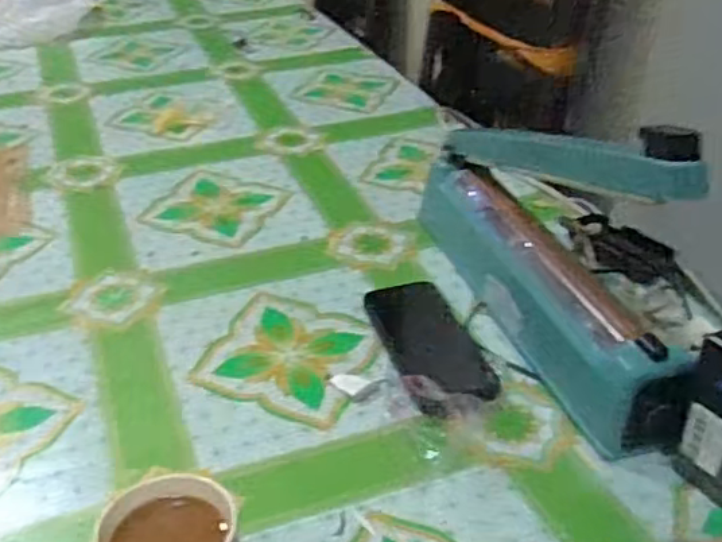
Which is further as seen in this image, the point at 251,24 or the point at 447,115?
the point at 251,24

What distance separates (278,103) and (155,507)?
2.905 ft

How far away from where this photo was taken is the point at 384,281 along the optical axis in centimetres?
82.6

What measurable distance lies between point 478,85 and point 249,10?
64.6cm

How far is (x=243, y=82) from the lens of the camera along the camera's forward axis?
128.4 centimetres

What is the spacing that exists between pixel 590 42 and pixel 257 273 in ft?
1.661

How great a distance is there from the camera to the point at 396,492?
591 millimetres

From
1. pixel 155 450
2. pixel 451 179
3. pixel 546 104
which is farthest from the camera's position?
pixel 546 104

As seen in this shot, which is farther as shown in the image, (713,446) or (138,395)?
(138,395)

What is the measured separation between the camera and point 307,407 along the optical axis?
2.223 feet

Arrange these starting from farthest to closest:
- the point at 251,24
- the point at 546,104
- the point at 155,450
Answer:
the point at 251,24 → the point at 546,104 → the point at 155,450

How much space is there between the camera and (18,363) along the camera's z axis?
0.714 metres

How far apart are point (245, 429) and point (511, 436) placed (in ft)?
0.721

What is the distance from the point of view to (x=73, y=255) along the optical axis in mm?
858

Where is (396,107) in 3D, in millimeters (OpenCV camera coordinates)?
(55, -256, 1204)

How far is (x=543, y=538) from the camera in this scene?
55.3 cm

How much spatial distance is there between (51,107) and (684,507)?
1051 mm

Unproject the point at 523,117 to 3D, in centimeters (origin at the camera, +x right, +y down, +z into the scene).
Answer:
(23.1, -21.9, 111.2)

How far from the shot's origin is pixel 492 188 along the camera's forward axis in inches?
31.87

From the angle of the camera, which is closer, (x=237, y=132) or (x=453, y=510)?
(x=453, y=510)

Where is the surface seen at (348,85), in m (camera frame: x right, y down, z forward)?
(-0.022, -0.312, 1.294)

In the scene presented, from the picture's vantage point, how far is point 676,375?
0.570 metres

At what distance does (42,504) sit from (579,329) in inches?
17.71
